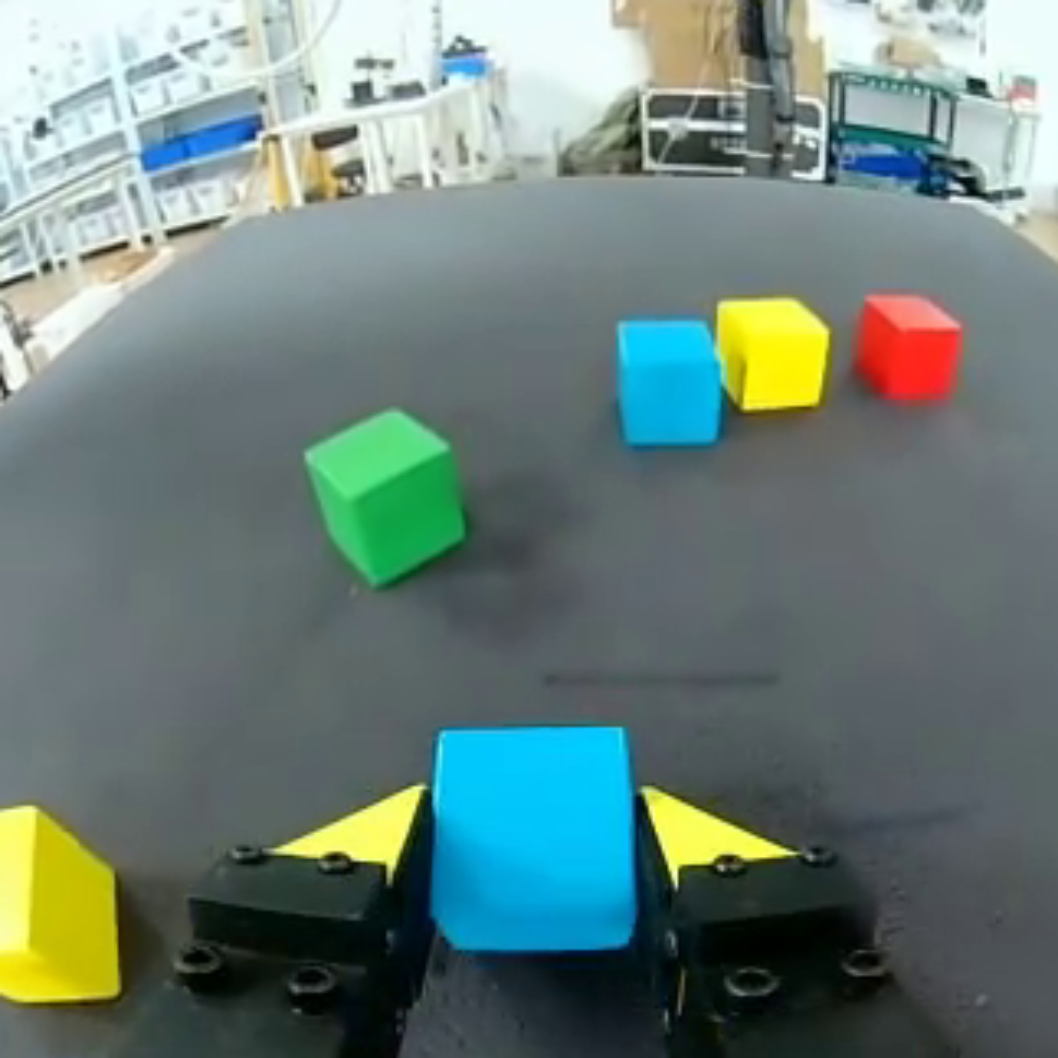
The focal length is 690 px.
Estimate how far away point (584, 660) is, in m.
0.156
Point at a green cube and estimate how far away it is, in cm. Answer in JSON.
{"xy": [388, 470], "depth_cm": 16.6}
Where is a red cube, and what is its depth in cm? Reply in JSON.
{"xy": [905, 332], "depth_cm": 21.5}
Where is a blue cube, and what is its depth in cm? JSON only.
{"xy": [532, 800], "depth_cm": 9.3}
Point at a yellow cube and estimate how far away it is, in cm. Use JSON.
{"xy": [774, 342], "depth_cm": 21.4}
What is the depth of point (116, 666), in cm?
16.0
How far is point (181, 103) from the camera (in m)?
3.246
